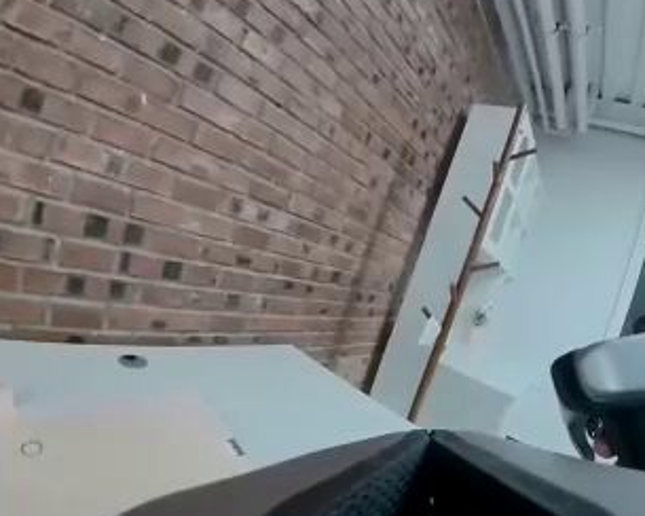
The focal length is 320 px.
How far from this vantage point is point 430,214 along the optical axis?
144.8 centimetres

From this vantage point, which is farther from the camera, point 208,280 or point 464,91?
point 464,91

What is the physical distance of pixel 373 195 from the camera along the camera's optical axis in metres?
1.135

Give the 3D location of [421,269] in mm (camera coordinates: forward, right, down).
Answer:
(1330, 421, 49)

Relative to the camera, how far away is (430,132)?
1.258m

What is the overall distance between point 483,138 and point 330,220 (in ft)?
2.699

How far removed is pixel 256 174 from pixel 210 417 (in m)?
0.551

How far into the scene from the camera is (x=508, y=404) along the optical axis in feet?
3.271

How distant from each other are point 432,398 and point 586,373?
126.5 cm

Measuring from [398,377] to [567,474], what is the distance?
4.480 feet

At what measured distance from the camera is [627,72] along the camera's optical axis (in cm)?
146.2

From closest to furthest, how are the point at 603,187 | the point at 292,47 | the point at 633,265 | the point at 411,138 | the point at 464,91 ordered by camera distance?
the point at 292,47
the point at 411,138
the point at 464,91
the point at 633,265
the point at 603,187

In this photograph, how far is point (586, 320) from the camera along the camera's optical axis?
169.2 centimetres

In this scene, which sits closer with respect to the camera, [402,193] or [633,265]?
[402,193]

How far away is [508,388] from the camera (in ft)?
3.478

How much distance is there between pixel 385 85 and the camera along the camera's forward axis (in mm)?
1007

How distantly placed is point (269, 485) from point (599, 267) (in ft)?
8.391

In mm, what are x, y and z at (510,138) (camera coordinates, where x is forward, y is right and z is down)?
(891, 591, -411)

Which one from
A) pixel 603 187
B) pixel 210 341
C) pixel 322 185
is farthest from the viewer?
pixel 603 187

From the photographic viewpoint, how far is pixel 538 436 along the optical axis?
1701mm

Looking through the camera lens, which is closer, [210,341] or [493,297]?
[210,341]

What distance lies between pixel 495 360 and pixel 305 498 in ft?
7.762

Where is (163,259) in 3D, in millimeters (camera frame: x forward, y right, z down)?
(718, -349, 0)
